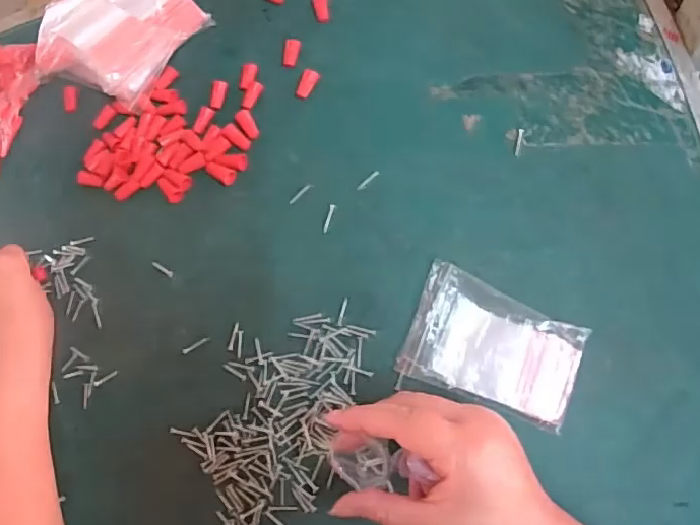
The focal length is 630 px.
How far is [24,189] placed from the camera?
48.2 centimetres

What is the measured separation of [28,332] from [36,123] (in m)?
0.23

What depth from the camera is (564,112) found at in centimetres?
44.1

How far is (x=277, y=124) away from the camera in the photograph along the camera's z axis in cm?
46.3

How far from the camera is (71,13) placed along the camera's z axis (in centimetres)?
48.8

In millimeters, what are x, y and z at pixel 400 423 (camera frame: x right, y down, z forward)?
(26, 76, 297)

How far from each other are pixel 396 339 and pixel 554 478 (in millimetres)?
143

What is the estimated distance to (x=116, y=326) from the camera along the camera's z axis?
43.7 cm

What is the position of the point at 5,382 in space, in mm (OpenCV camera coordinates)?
(-209, 73, 337)

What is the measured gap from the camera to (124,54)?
46.6 cm

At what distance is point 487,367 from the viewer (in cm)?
39.0

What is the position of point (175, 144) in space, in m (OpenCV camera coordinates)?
(-0.130, -0.092, 0.461)

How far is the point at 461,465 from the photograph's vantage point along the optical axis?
28.5cm

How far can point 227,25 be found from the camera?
1.626 ft
